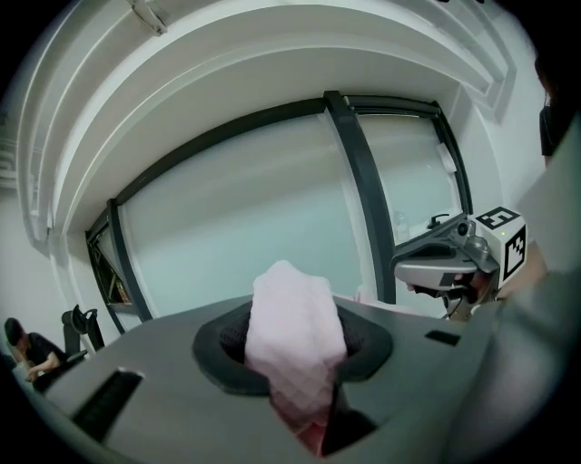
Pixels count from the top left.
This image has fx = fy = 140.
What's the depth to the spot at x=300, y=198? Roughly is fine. ~655mm.
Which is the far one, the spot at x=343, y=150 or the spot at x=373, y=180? The spot at x=343, y=150.
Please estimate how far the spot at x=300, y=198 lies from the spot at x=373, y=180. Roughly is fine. ~344mm.
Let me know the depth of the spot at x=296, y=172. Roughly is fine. ~648mm.
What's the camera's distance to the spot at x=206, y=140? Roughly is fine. ~591mm.
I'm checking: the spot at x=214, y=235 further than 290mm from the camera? Yes.
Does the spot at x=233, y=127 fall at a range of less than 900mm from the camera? Yes.
